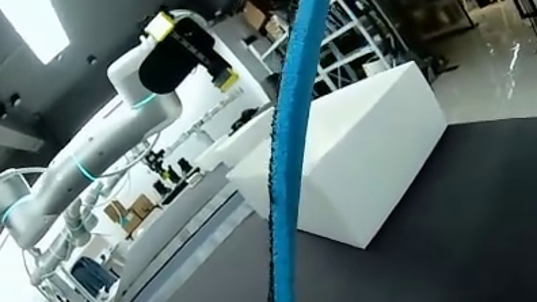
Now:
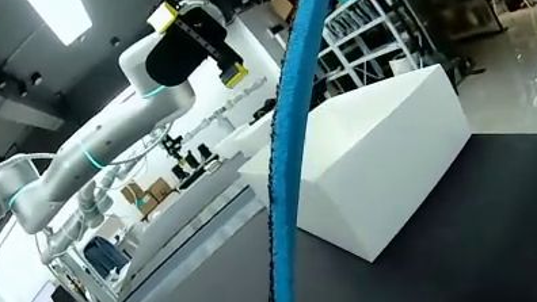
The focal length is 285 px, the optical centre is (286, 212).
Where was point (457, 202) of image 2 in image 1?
[439, 187]
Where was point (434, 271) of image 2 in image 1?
[424, 249]
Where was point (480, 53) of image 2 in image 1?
[452, 50]
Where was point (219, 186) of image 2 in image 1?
[203, 197]
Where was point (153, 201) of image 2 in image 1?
[137, 218]
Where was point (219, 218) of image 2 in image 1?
[207, 227]
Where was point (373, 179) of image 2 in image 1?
[359, 170]
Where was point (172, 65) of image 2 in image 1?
[164, 74]
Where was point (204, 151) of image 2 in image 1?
[184, 165]
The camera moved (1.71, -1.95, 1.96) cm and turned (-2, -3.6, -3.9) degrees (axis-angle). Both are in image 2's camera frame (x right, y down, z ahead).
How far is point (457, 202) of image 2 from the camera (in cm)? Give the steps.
Same point in image 1: (439, 187)
Lens distortion: too large to triangulate
Estimated depth ≈ 33.3 cm
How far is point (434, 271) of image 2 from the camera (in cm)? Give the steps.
Same point in image 1: (424, 249)
Lens distortion: too large to triangulate
Estimated depth ≈ 28.1 cm
